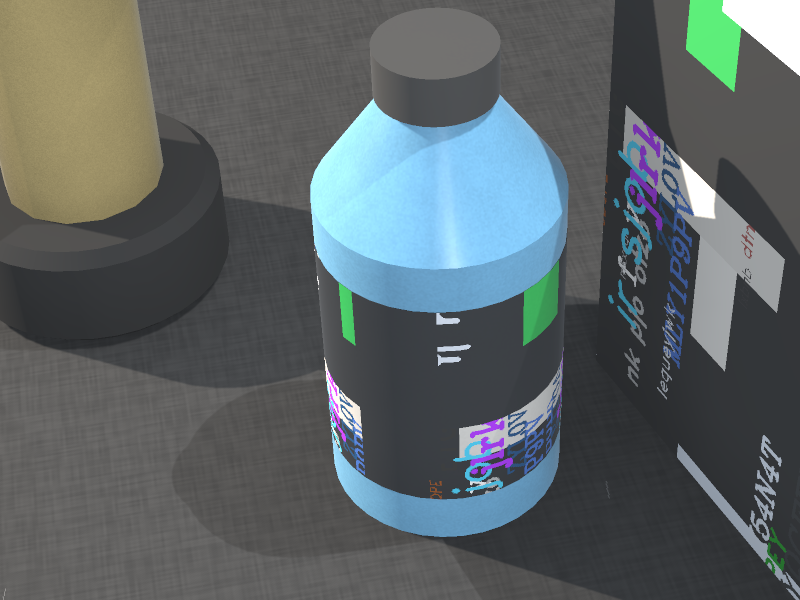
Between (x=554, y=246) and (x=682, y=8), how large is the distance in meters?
0.063

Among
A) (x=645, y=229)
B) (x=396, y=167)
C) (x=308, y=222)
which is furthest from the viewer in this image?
(x=308, y=222)

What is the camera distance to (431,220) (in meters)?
0.391

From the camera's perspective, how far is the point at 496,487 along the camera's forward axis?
17.53 inches

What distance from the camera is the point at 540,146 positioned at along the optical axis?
1.345ft

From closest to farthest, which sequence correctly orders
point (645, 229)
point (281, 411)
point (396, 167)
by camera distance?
point (396, 167), point (645, 229), point (281, 411)

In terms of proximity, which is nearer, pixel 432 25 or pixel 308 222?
pixel 432 25

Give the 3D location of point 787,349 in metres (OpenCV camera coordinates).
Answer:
(0.091, 0.012, 0.397)

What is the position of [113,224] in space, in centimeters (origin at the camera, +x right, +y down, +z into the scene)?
(-8.5, -2.2, 50.4)

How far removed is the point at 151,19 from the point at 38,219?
0.170m

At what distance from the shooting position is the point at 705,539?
0.450 metres

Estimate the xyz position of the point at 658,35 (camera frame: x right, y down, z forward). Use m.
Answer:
(0.062, -0.063, 0.407)

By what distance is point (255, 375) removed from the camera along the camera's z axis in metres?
0.504

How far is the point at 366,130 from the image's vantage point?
0.399 m

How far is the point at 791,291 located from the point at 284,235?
8.24 inches

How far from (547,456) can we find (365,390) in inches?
2.32

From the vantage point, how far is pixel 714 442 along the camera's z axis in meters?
0.447

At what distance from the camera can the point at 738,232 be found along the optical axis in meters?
0.401

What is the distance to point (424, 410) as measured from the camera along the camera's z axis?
0.423 metres

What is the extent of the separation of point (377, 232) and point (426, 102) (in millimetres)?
33

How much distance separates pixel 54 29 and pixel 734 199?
7.50 inches

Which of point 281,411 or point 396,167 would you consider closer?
point 396,167
